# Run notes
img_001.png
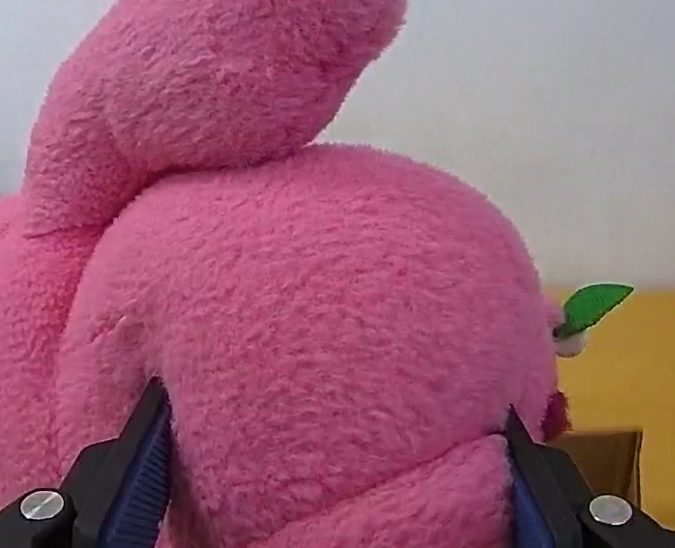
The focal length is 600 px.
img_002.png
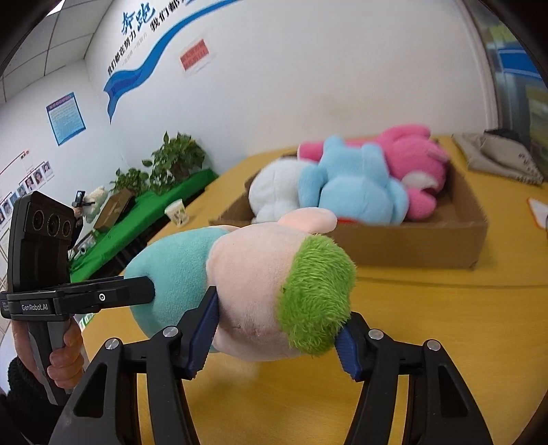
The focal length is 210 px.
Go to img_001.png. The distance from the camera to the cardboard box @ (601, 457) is 0.339 m.
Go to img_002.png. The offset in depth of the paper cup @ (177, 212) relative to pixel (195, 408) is 0.442 m.
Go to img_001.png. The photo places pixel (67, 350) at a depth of 0.124 m.
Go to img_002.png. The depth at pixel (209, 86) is 0.944 m.
